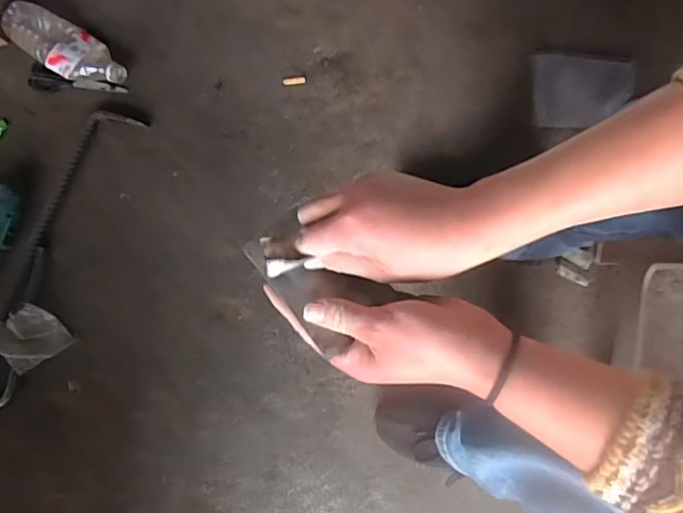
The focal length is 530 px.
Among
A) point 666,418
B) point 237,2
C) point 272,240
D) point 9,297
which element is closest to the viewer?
point 666,418

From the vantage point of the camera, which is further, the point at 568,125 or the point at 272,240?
the point at 568,125

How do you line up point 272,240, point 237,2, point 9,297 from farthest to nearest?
point 237,2 > point 9,297 > point 272,240

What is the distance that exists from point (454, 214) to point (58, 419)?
0.707 metres

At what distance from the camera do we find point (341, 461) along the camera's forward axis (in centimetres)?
78.4

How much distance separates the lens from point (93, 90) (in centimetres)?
85.4

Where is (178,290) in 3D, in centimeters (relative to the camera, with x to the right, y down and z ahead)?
(-25.0, 5.1, 80.8)

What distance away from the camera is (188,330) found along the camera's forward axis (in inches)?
31.14

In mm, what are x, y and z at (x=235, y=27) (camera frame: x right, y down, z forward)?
(-178, -384, 883)

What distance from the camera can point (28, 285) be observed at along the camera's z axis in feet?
2.601

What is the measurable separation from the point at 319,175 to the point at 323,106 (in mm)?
114

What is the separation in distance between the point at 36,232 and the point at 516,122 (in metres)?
0.798

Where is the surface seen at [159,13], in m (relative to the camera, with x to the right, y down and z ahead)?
(-0.303, -0.405, 0.876)

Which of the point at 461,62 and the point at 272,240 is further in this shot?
the point at 461,62

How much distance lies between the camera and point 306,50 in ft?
2.904

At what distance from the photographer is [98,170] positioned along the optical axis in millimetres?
852

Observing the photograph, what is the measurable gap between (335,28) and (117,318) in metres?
0.586

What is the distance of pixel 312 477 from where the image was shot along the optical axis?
780 mm

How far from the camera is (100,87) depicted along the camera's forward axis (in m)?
0.853

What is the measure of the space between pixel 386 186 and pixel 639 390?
19.0cm

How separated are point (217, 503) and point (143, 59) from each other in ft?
2.312

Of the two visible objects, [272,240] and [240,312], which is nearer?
[272,240]

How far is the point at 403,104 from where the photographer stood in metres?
0.889
